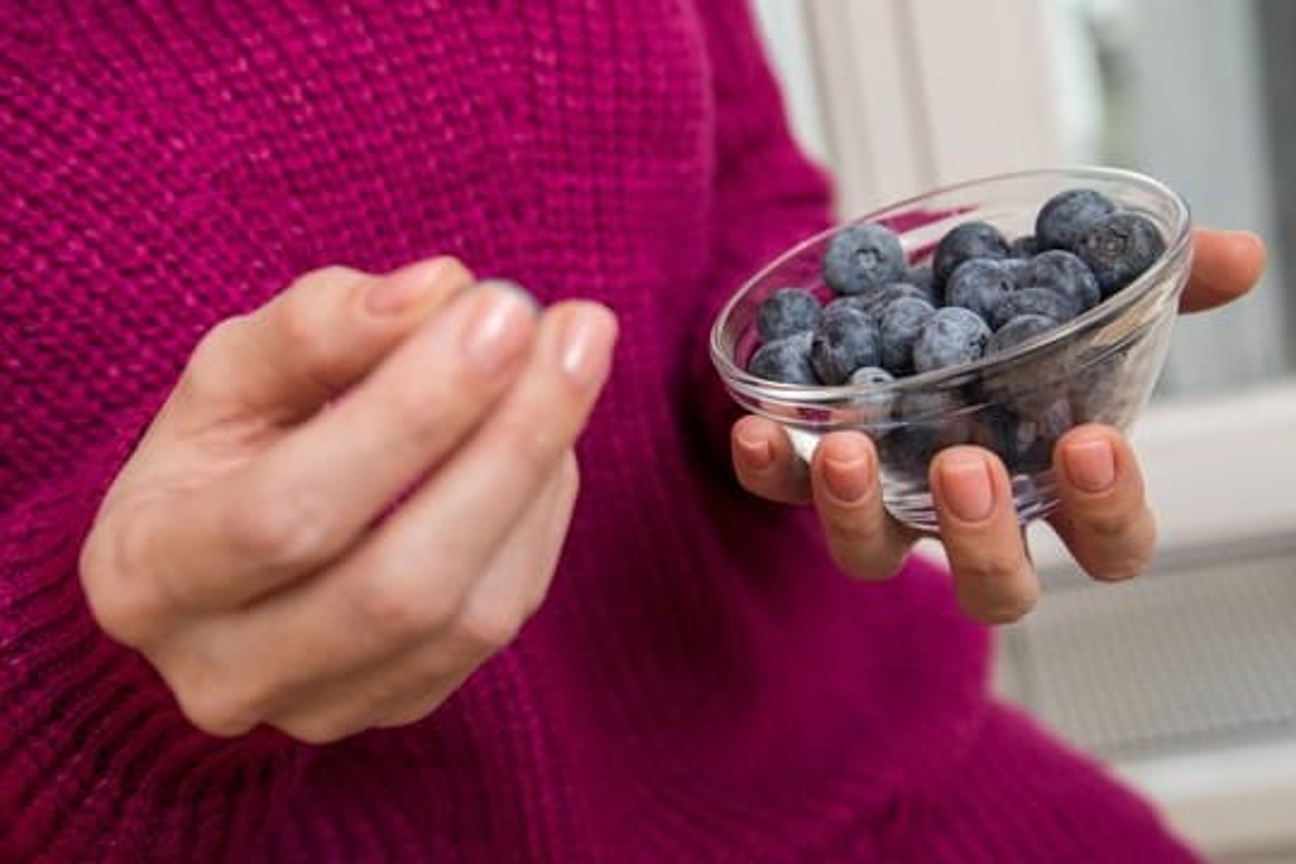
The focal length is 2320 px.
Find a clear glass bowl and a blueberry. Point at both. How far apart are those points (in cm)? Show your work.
Clear glass bowl: at (990, 385), depth ≈ 46.4 cm
Blueberry: at (1119, 248), depth ≈ 48.9 cm
Difference across the image ≈ 4.3 cm
Depth difference = 48.9 - 46.4 = 2.5 cm
Total distance = sqrt(difference across the image^2 + depth difference^2) = sqrt(4.3^2 + 2.5^2) = 5.0 cm
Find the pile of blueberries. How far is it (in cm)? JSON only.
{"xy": [954, 318], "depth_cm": 47.3}
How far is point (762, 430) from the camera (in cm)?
49.2
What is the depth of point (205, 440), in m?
0.423
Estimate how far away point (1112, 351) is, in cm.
47.5
